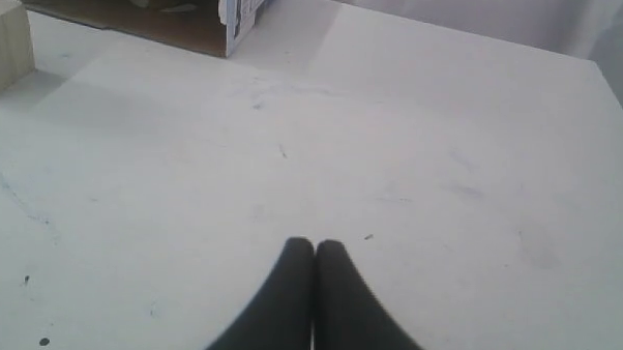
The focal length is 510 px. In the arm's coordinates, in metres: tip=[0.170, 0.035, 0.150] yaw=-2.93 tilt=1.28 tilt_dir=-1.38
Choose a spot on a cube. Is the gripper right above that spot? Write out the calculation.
Cube: at (5, 44)
Spot straight below the gripper: below the picture
Error right in the picture ≈ -0.238 m
Error up in the picture ≈ 0.305 m
Picture right, in the arm's axes = (cos(yaw), sin(yaw)) = (cos(-2.93), sin(-2.93)) = (-0.978, -0.210)
Picture up, in the arm's axes = (-sin(yaw), cos(yaw)) = (0.210, -0.978)
Move = error right * picture right + error up * picture up = -0.238 * (-0.978, -0.210) + 0.305 * (0.210, -0.978) = (0.297, -0.248) m
Target = tip + move = (0.170, 0.035) + (0.297, -0.248) = (0.467, -0.213) m
Length of the move = sqrt(0.297^2 + (-0.248)^2) = 0.387 m
Lined up (within 0.02 m)? 0.387 >= 0.02, so no
